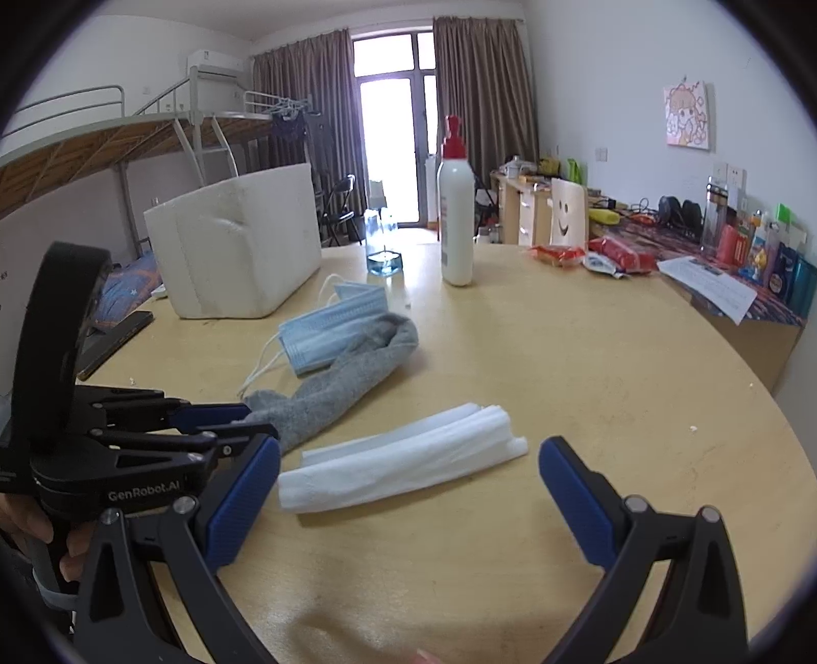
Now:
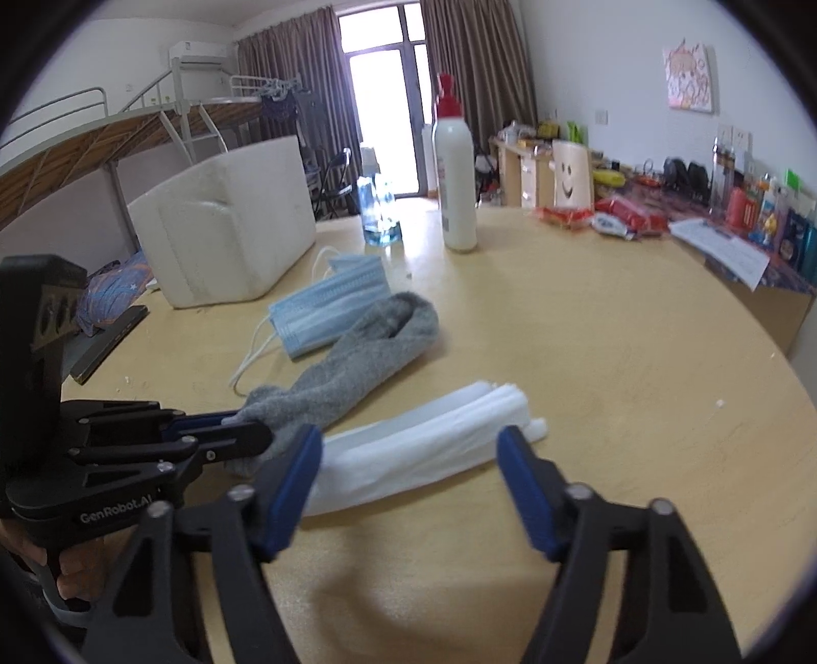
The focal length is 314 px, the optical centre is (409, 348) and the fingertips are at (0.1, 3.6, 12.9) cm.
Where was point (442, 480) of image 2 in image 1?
[431, 486]
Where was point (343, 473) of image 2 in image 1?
[344, 474]
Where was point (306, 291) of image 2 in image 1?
[314, 314]
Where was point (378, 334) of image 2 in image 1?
[367, 350]
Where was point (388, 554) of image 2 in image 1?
[381, 550]
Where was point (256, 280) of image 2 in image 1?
[263, 299]
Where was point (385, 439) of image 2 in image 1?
[384, 447]
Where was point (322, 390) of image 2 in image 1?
[318, 395]
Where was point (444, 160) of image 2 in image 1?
[447, 198]
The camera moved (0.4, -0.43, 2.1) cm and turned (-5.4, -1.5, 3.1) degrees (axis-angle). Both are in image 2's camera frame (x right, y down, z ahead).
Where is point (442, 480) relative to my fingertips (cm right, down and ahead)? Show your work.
In image 1: (431, 486)
Lens distortion: too large to triangulate
Estimated depth ~ 13.7 cm
Right of the camera ~ 1.6 cm
Down from the camera ~ 6.2 cm
Offset = (right, down, depth) - fingertips = (1.6, 6.2, 13.7) - (0.1, 3.6, 12.9) = (1.5, 2.6, 0.8) cm
Between the fingers? no
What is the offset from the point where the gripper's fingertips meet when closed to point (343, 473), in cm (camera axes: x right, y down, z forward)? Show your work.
In image 1: (344, 474)
Lens distortion: small
With the camera's turn undone = (344, 474) rotated by (5.4, 1.5, -3.1) degrees = (360, 443)
Shift in y = 443 - 473 = -30 px
Pixels from centre = 443 - 348 = 95 px
Depth = (focal length * move down - pixels from centre * move ahead) / shift = (314 * (-0.43) - 95 * 2.1) / (-30) = (-135.02 - 199.5) / (-30) = -334.52 / (-30) = 11.2 cm
Right of the camera ~ -2.5 cm
Down from the camera ~ 4.8 cm
Offset = (right, down, depth) - fingertips = (-2.5, 4.8, 11.2) - (0.1, 3.6, 12.9) = (-2.6, 1.2, -1.7) cm
Between the fingers? maybe
